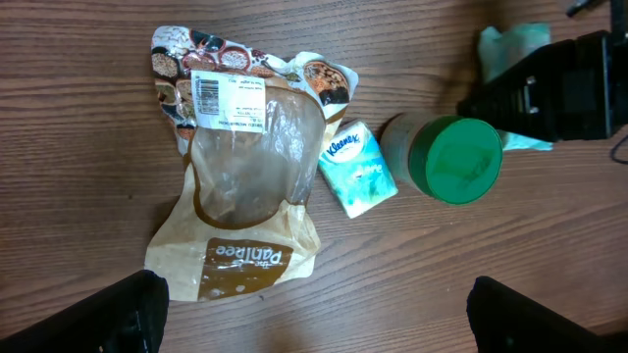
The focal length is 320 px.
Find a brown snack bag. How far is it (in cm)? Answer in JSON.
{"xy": [253, 107], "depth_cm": 22.1}
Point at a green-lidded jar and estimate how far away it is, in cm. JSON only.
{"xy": [442, 151], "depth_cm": 23.0}
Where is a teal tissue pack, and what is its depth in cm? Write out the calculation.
Location: (351, 163)
Edge pixels: (337, 132), (373, 205)
Size in pixels = √((373 − 337)² + (205 − 132)²) = 81 px
True size ≈ 7.3 cm
Distance = focal length × true size ÷ size in pixels = 320 × 7.3 ÷ 81 = 28.8 cm
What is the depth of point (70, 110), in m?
0.242
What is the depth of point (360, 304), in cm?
34.7
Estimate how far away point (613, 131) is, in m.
0.209
